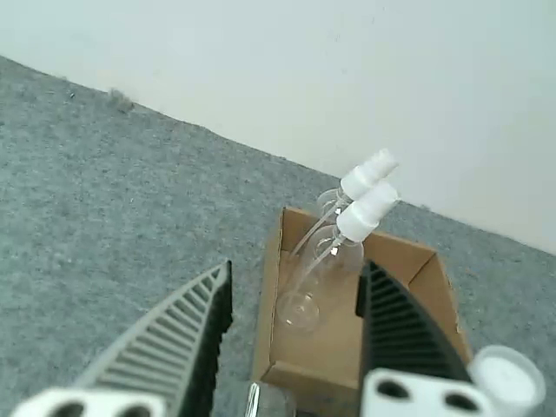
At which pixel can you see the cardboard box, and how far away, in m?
(417,260), 0.359 m

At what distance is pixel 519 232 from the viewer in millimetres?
528

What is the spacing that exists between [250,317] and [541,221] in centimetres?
43.6

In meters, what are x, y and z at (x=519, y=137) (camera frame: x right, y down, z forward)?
(0.276, -0.084, 0.450)

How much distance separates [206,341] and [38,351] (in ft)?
0.645

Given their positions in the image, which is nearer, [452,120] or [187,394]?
[187,394]

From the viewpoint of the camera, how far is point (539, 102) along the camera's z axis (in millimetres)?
418

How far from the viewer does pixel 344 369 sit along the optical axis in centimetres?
29.2

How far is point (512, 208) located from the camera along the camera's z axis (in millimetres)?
510

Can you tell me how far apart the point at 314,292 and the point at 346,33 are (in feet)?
0.885

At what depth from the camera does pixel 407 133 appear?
47.3 cm

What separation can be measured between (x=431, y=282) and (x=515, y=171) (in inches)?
9.09

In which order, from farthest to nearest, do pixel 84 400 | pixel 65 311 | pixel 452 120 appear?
pixel 452 120 > pixel 65 311 > pixel 84 400

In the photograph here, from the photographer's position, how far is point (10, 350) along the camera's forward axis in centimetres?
23.1

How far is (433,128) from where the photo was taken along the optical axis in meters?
0.463

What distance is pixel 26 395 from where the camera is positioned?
21.9 centimetres

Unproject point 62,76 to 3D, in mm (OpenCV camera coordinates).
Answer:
(-220, -140, 406)

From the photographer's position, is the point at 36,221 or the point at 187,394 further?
the point at 36,221
